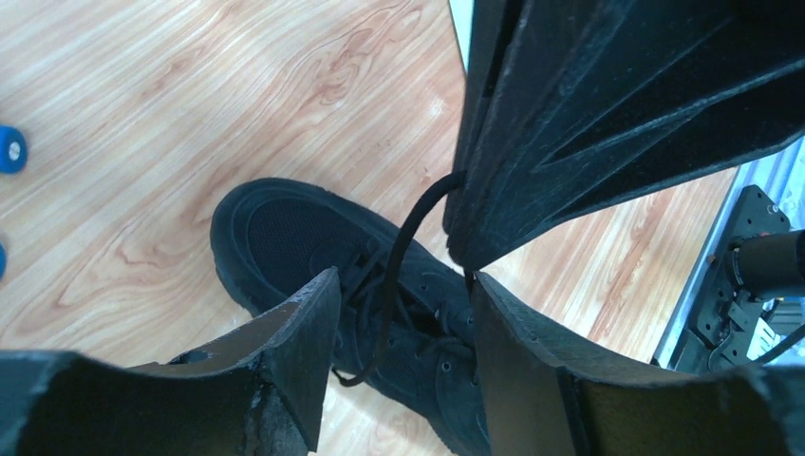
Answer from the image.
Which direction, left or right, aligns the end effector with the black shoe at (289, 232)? Going by the photo, left.
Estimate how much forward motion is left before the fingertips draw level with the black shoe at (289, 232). 5.8 cm along the approach axis.
